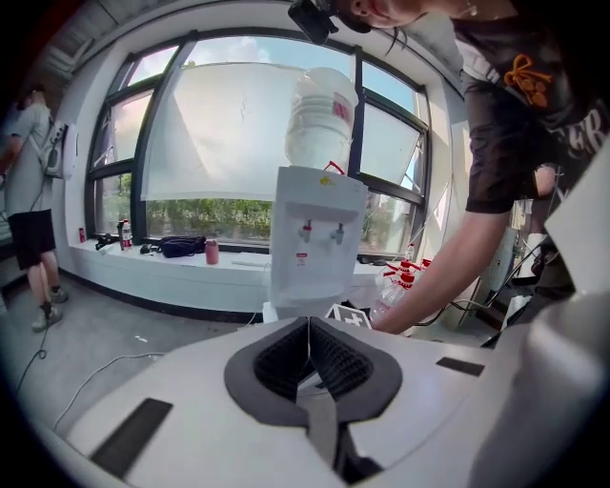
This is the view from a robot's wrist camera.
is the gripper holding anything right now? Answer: No, the black jaws don't appear to be holding anything.
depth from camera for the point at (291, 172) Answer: 37.2 cm
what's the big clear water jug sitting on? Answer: On top of the white water dispenser.
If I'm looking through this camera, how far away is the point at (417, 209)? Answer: 130.8 cm
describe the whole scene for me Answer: A fisheye view of a room with large dark-framed windows and a white water dispenser in front of them. A person in a dark shirt leans in from the right with an arm reaching down, and another person in dark shorts stands at the left. Bottles and other small items sit along the windowsill, and there are cables on the grey floor.
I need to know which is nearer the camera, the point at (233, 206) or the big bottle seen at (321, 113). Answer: the big bottle seen at (321, 113)
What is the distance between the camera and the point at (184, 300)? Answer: 70.4 cm
